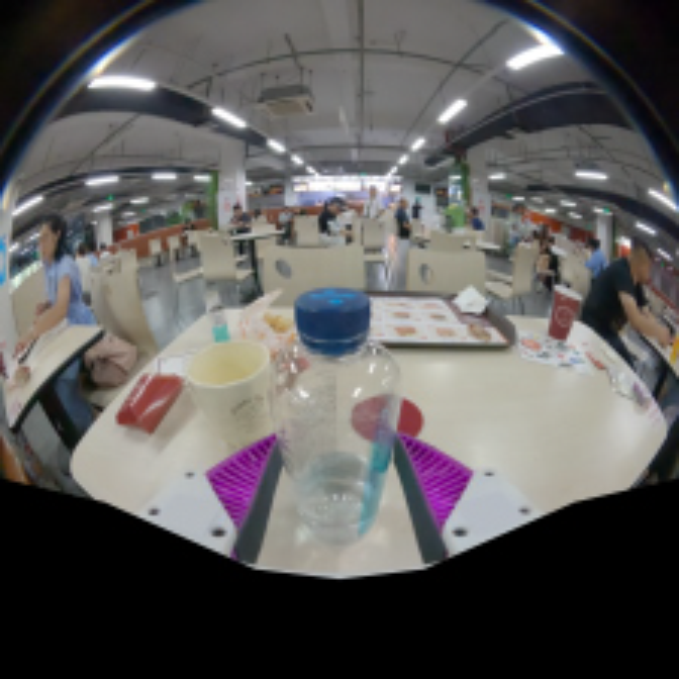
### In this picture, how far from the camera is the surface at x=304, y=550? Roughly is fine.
Roughly 0.17 metres.

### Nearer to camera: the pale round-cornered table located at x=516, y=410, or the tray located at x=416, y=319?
Closer: the pale round-cornered table

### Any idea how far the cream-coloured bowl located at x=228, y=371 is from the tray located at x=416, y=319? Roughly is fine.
I'd say 0.42 metres.

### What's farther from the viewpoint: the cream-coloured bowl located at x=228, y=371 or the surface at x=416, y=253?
That's the surface at x=416, y=253.

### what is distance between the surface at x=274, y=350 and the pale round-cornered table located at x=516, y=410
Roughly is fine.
About 0.40 metres, straight-line.

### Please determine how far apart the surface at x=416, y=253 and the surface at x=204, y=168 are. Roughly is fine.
Roughly 7.68 metres in a straight line.

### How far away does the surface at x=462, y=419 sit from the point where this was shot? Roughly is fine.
0.31 metres from the camera.

